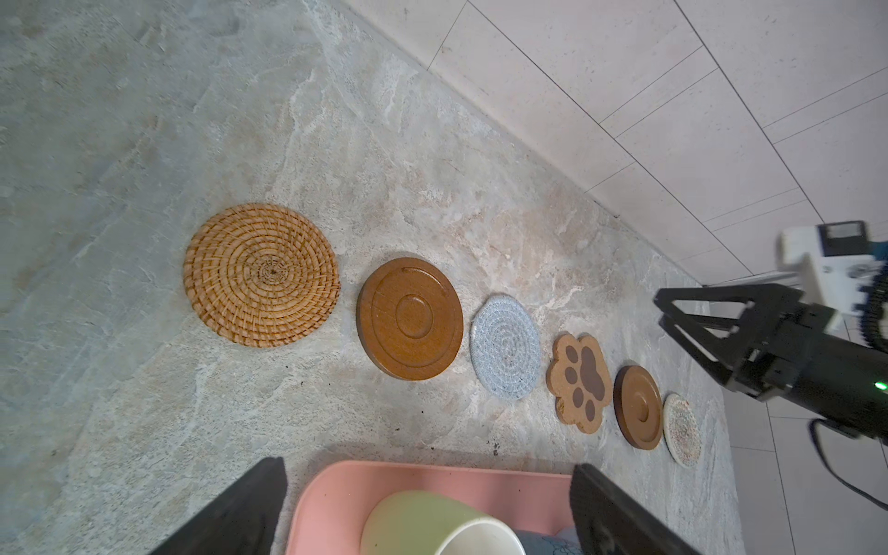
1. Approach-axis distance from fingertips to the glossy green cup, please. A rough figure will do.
The remaining forward travel before the fingers are even with the glossy green cup is 5 centimeters.
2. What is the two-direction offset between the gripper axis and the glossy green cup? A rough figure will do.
To face the glossy green cup head-on, the hand should translate 1 centimeter left and 11 centimeters down.
